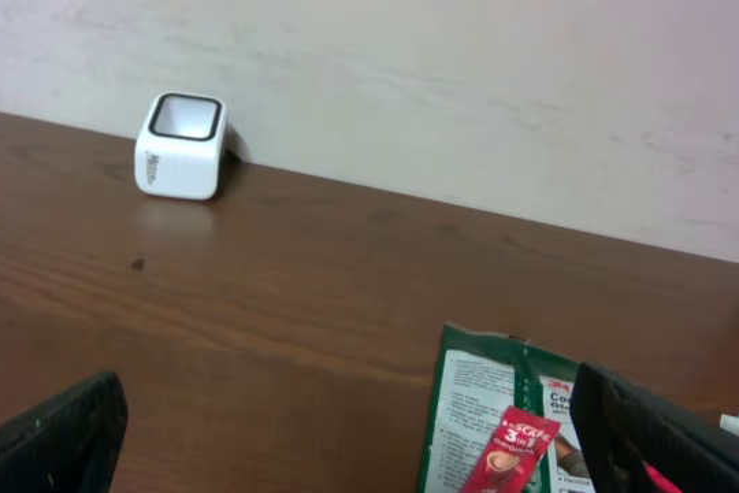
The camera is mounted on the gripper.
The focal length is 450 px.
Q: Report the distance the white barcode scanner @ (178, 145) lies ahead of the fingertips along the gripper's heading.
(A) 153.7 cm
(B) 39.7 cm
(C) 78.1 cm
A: B
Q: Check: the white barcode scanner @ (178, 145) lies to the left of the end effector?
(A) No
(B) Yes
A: B
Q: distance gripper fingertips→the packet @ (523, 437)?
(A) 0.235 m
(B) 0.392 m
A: A
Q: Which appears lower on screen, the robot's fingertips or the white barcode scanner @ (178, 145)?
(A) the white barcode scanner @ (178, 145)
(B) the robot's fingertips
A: B
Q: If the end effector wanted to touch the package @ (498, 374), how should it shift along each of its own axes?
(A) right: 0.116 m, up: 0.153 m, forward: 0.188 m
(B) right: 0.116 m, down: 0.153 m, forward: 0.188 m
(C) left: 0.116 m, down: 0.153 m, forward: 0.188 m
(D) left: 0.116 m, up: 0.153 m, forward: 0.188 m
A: B
